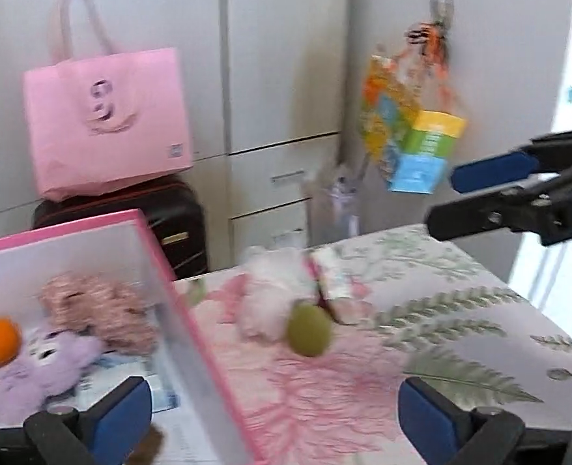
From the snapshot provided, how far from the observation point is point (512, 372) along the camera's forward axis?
0.42m

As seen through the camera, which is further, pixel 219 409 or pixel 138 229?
pixel 138 229

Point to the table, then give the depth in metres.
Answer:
(460, 326), 0.479 metres

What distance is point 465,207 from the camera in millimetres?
221

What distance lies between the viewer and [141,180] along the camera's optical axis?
0.95m

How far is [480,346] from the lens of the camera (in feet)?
1.49

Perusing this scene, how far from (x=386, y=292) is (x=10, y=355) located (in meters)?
0.39

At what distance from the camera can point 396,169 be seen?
983mm

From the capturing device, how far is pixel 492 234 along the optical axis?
93.2 centimetres

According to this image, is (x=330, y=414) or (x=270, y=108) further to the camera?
(x=270, y=108)

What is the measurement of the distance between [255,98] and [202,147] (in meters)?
0.18

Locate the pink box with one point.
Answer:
[200, 326]

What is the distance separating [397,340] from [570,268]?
0.75 meters

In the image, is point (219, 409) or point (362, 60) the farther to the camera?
point (362, 60)

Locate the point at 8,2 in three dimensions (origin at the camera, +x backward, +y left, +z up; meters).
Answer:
(-0.771, 0.539, 0.467)

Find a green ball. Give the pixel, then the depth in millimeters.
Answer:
(309,329), 427 millimeters

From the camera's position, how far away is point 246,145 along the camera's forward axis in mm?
1234

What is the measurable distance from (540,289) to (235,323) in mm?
787

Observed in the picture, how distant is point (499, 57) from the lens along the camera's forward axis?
2.671 feet

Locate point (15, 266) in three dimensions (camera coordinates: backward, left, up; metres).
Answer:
(-0.398, 0.247, -0.027)
